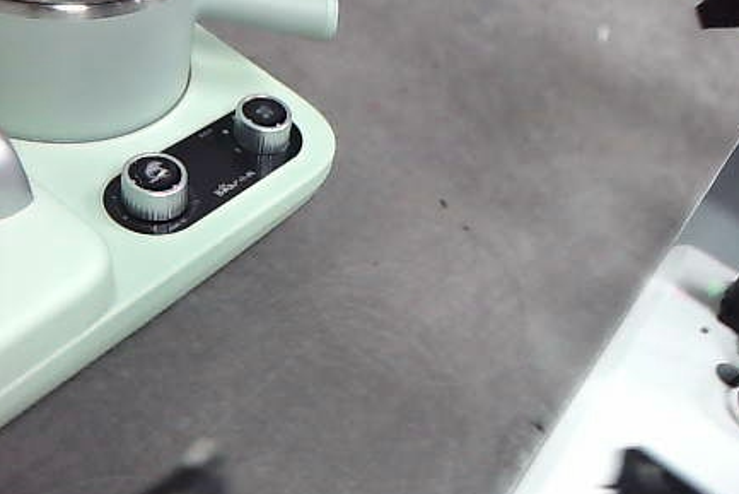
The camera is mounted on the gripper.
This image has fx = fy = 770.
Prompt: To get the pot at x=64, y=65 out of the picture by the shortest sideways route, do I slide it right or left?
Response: Left.

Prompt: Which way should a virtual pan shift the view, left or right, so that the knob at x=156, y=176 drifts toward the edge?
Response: Right.

